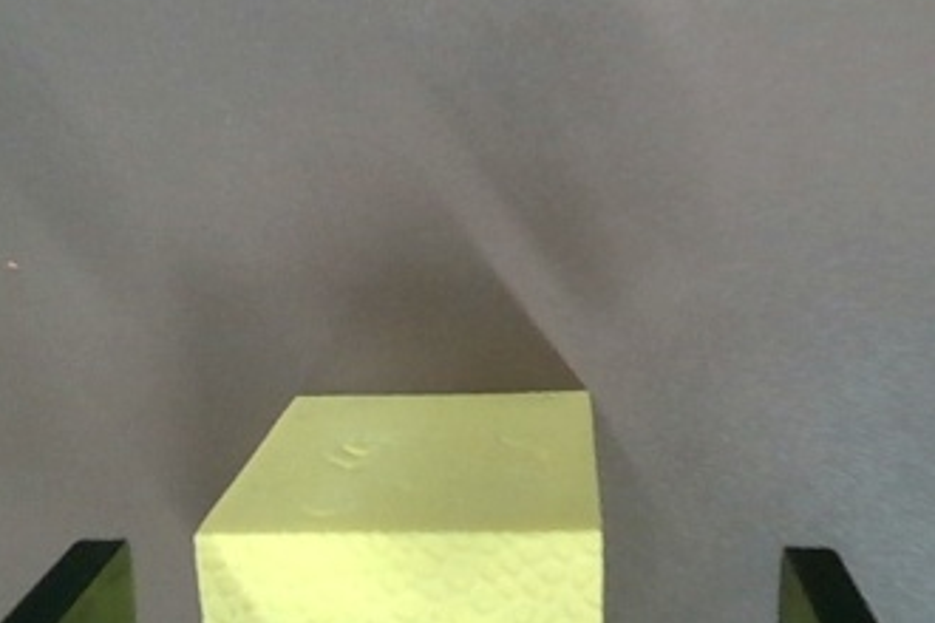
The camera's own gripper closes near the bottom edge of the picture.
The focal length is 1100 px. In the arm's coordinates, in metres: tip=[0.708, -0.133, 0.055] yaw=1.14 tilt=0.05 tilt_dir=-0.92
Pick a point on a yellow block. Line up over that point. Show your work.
Yellow block: pixel (398, 562)
Where the gripper would land: (455, 608)
Error right in the picture ≈ -0.008 m
Error up in the picture ≈ 0.007 m
Picture right, in the arm's axes = (cos(yaw), sin(yaw)) = (cos(1.14), sin(1.14)) = (0.418, 0.909)
Picture up, in the arm's axes = (-sin(yaw), cos(yaw)) = (-0.909, 0.418)
Move = error right × picture right + error up × picture up = -0.008 × (0.418, 0.909) + 0.007 × (-0.909, 0.418) = (-0.010, -0.004) m
New position = tip + move = (0.708, -0.133) + (-0.010, -0.004) = (0.698, -0.137) m
Length of the move = √((-0.010)² + (-0.004)²) = 0.011 m
Lined up to begin with (within 0.02 m)? 0.011 < 0.02, so yes
